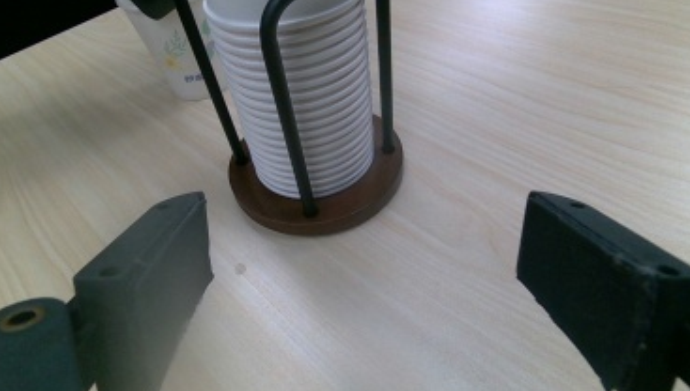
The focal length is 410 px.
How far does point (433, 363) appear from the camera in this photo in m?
0.176

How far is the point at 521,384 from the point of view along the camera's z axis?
16.8 centimetres

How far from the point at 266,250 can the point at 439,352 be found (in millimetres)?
101

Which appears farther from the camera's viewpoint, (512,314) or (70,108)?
(70,108)

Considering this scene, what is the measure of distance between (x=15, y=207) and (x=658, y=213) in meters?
0.384

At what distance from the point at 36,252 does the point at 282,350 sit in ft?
0.547

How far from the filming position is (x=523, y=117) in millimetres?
274

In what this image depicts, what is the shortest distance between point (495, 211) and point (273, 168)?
12.2 cm

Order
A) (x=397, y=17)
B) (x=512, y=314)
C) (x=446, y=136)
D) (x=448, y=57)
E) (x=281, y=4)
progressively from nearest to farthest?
(x=281, y=4)
(x=512, y=314)
(x=446, y=136)
(x=448, y=57)
(x=397, y=17)

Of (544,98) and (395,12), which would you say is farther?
(395,12)

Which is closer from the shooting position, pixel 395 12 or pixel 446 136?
pixel 446 136

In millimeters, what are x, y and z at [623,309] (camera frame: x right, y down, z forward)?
(48, 20, 72)

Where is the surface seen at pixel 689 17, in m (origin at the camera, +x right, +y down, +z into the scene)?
(0.275, -0.143, 0.334)

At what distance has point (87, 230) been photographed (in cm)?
24.2

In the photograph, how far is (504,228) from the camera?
218mm

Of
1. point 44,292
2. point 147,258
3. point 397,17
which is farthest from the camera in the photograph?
point 397,17

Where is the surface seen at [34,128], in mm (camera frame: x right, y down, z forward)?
(-254, -55, 321)

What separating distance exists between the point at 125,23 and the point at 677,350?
51.9cm

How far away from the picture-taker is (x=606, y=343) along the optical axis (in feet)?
0.252

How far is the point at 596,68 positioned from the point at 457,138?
128 mm

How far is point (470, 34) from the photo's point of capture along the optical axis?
34.8cm

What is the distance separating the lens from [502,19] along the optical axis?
359 millimetres

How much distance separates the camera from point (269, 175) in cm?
22.1
